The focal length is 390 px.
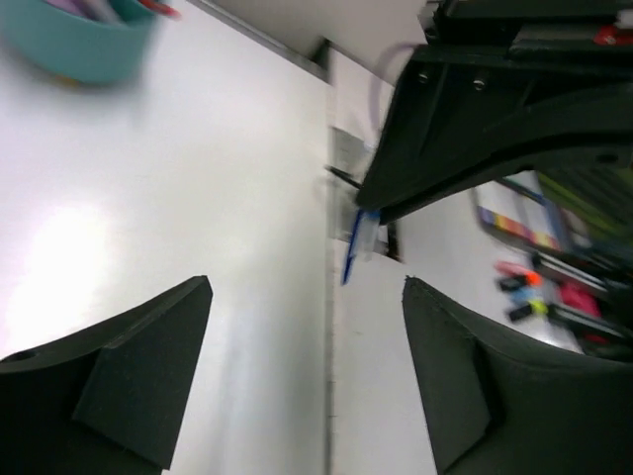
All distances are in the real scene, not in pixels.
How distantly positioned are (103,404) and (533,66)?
0.179m

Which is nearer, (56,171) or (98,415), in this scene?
(98,415)

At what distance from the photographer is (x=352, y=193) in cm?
56.7

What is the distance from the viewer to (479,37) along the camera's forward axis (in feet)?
0.573

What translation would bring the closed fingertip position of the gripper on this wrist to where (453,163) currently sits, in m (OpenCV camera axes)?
(0.068, -0.052, 0.027)

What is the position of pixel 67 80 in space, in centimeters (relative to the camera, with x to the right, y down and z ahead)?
(-26.2, -16.3, 39.8)

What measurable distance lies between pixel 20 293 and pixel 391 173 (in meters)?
0.303

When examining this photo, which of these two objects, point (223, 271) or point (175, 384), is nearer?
point (175, 384)

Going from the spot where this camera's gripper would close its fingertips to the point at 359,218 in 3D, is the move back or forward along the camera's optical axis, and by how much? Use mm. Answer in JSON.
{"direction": "forward", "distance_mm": 58}

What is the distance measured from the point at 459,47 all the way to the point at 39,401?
19.1 centimetres

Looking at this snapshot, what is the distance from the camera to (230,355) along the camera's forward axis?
37.8 centimetres

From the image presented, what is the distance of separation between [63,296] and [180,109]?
25.5 centimetres

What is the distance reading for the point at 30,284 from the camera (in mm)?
309

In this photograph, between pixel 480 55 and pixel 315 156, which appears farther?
pixel 315 156

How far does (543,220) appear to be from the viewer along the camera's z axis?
895mm

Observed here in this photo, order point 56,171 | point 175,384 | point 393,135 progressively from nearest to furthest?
point 175,384 → point 393,135 → point 56,171

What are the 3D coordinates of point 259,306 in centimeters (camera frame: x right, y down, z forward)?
(-6.5, 7.3, 41.7)

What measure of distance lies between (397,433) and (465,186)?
0.356m

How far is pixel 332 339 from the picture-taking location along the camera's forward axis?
0.449 m

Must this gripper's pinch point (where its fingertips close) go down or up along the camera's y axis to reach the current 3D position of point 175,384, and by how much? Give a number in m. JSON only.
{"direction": "down", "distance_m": 0.025}

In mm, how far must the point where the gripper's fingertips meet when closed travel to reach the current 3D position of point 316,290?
323

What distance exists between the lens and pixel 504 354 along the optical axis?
2.91 inches

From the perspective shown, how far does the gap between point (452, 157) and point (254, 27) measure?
0.592 m

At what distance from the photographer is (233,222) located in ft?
1.454

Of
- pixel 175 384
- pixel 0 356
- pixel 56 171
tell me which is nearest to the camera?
pixel 175 384

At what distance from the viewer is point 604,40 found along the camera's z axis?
13.8cm

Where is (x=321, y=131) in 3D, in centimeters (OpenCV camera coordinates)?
(0.3, -16.6, 60.3)
